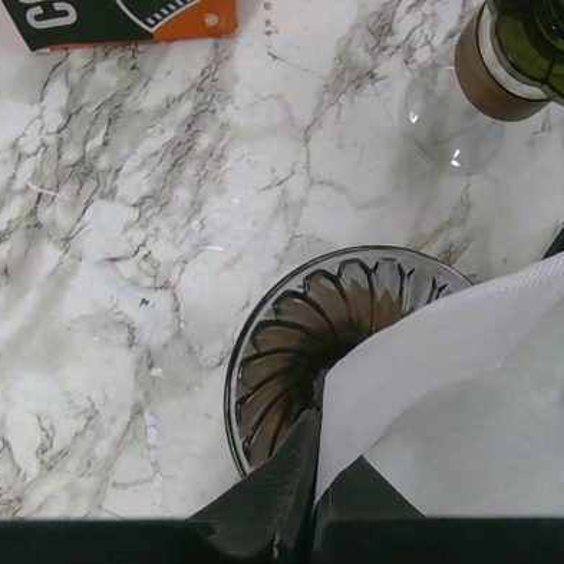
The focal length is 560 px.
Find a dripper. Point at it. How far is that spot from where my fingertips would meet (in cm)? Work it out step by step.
Where the fingertips would meet: at (325, 422), depth ~ 14.9 cm
Dripper: at (303, 337), depth ~ 21.8 cm
Forward = object depth - fingertip depth = 21.8 - 14.9 = 6.9 cm
Right of the fingertips ~ -1.1 cm
Down from the fingertips ~ -2.4 cm
Distance = sqrt(forward**2 + right**2 + down**2) = sqrt(6.9**2 + (-1.1)**2 + (-2.4)**2) = 7.4 cm
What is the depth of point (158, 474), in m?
0.370
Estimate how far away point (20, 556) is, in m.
0.032
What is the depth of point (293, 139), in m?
0.396
